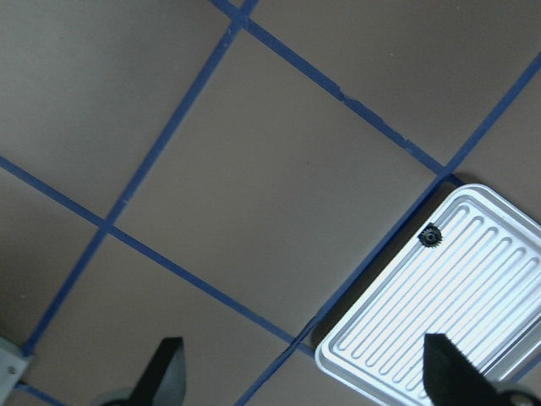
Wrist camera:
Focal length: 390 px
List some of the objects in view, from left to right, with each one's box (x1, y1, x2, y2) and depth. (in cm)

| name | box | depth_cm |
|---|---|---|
| white ridged tray | [315, 184, 541, 405] | 40.8 |
| small black gear | [418, 223, 443, 248] | 38.7 |

